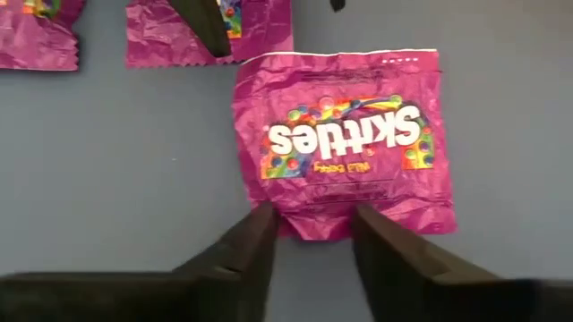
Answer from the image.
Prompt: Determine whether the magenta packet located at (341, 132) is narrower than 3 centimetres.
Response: no

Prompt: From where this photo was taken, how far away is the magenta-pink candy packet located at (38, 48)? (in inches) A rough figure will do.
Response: Around 4 inches.

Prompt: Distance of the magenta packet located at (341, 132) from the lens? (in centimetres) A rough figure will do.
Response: 10 centimetres or so.

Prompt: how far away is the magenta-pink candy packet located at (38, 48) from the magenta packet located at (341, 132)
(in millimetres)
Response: Around 121 millimetres.

